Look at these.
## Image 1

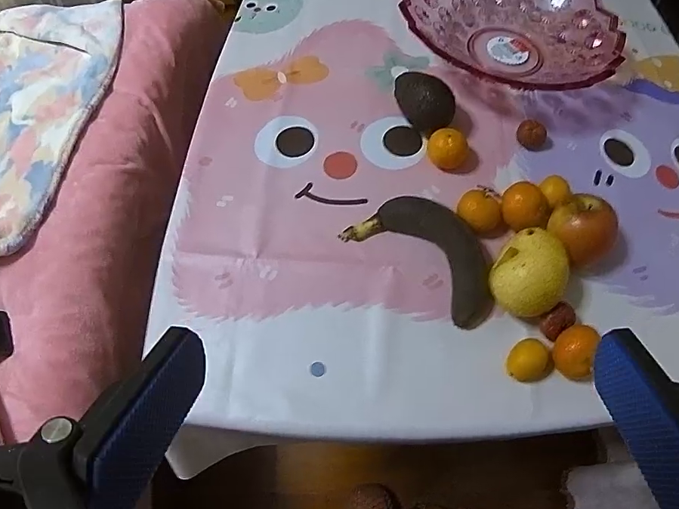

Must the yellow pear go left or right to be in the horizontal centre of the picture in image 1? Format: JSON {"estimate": "left"}
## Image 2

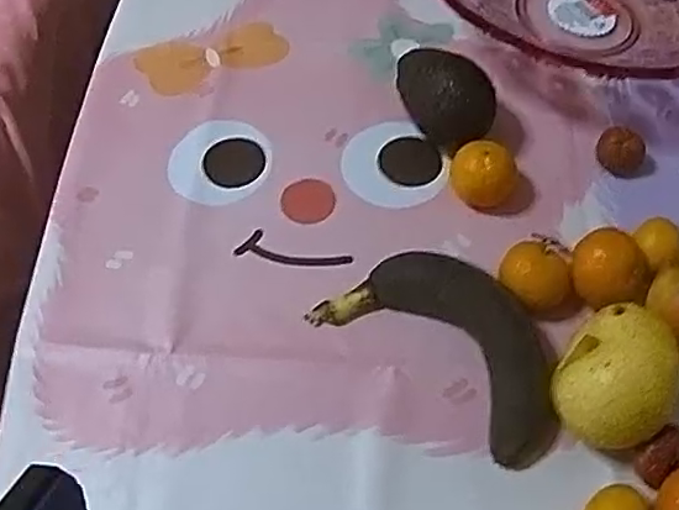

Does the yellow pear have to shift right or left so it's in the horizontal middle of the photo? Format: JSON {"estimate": "left"}
